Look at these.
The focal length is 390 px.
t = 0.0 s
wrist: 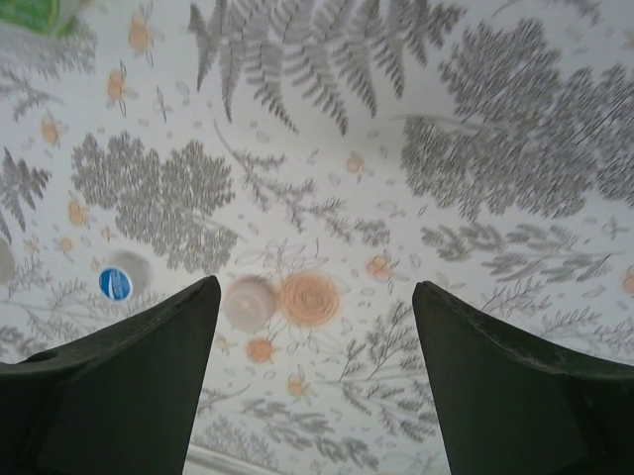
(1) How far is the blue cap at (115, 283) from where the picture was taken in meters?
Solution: 0.270
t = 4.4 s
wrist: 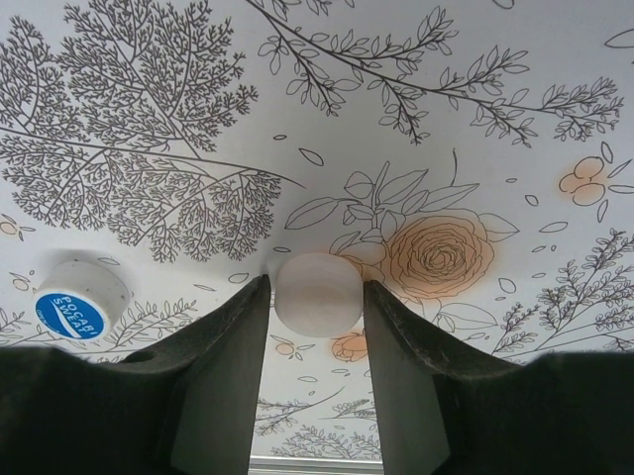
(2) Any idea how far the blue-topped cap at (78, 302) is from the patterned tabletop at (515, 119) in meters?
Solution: 0.156
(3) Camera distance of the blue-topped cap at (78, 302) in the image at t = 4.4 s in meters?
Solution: 0.139
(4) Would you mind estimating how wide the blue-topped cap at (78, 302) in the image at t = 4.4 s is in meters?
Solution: 0.028
